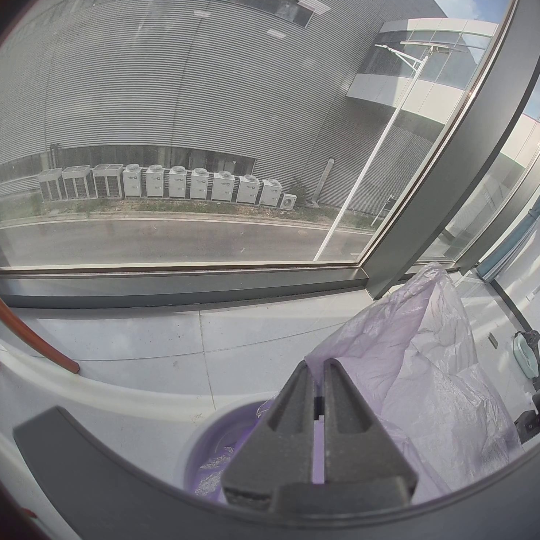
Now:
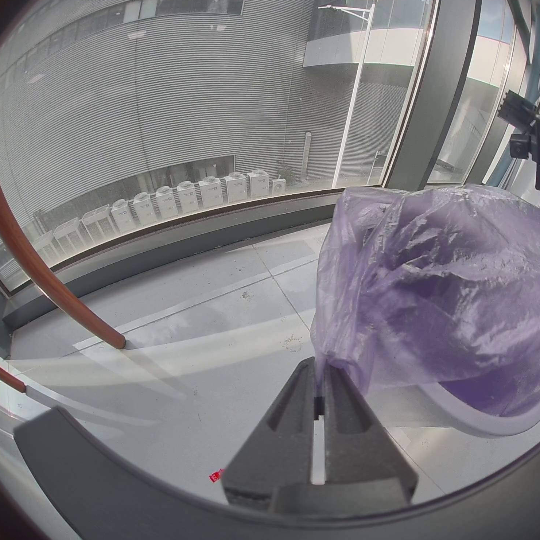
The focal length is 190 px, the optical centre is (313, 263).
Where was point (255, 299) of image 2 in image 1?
[182, 371]
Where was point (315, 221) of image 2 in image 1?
[269, 297]
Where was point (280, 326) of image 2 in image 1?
[194, 402]
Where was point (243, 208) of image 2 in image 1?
[204, 271]
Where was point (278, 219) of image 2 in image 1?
[229, 293]
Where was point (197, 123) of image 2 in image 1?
[161, 195]
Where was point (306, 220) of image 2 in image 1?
[260, 295]
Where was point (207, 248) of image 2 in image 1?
[159, 304]
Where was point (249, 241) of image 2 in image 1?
[198, 306]
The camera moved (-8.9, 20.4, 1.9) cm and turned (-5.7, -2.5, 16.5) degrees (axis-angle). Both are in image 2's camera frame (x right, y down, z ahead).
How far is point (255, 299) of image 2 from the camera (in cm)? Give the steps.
In image 1: (182, 371)
Lens distortion: too large to triangulate
Depth ≈ 35.1 cm
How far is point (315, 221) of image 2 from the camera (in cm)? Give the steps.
In image 1: (269, 297)
Lens distortion: small
Corrected for the turn = (269, 297) rotated by (5.7, 2.5, -16.5) degrees = (287, 287)
Disparity in y = 287 - 221 = 66 px
Pixels from centre = 287 - 263 = 24 px
Depth = (focal length · move down - pixels from centre · move ahead) / disparity = (190 · 20.4 - 24 · 1.9) / 66 = (3876 - 45.6) / 66 = 3830.4 / 66 = 58.0 cm
